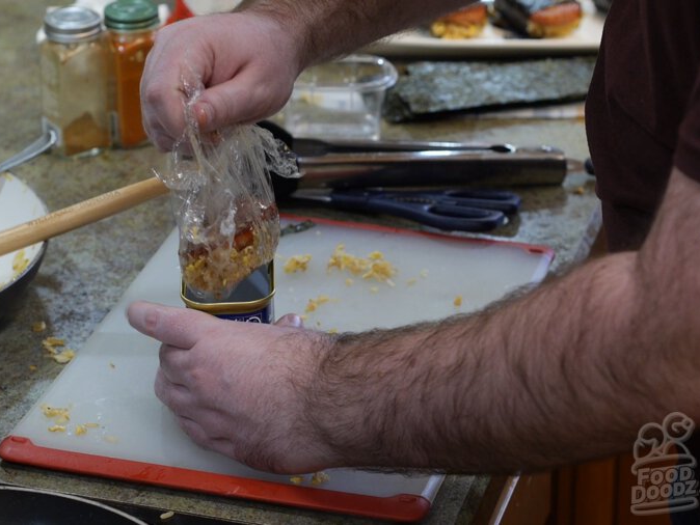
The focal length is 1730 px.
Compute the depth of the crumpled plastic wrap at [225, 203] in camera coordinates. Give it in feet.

3.5

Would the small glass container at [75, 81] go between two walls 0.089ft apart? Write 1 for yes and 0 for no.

0

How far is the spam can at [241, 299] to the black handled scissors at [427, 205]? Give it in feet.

0.9

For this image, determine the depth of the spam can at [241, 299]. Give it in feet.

3.4

